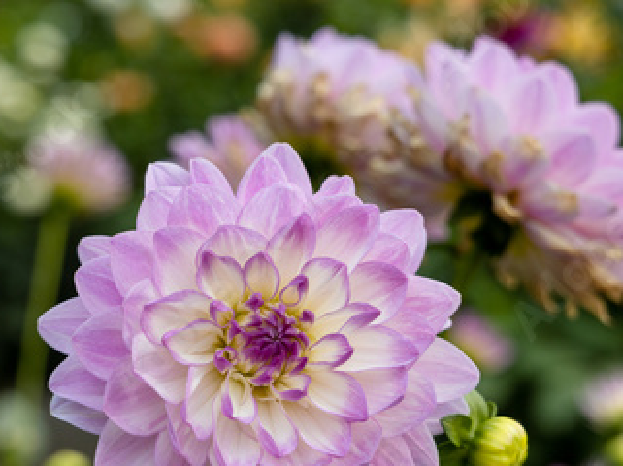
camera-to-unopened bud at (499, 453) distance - 41.0 centimetres
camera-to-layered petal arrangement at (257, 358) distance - 40.1 centimetres
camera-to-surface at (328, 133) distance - 57.6 centimetres
